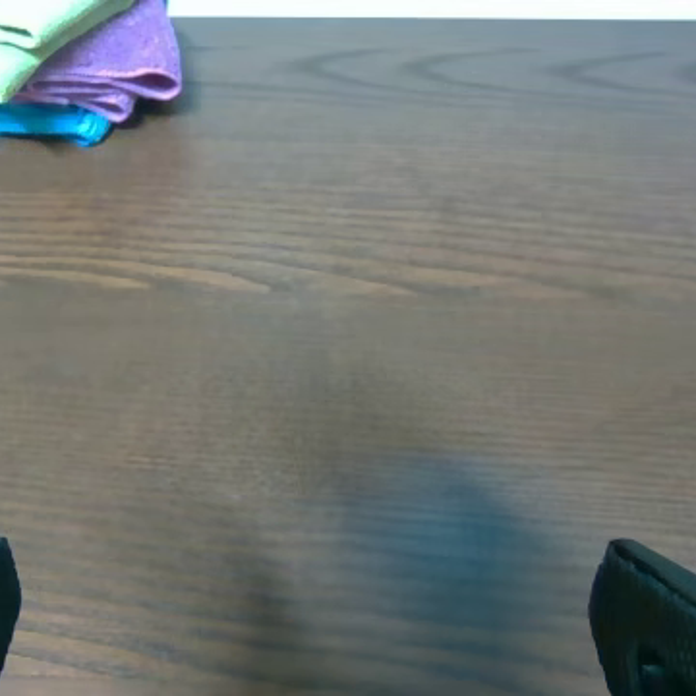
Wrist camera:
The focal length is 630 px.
how far left or right do the fingers have to go to be in line with the cloth at pixel (115, 66)
(A) 4.5 inches to the left
(B) 4.5 inches to the right
-> A
With 9.1 inches more along my pointing direction, would I still be short of the cloth at pixel (115, 66)?
(A) No
(B) Yes
-> B
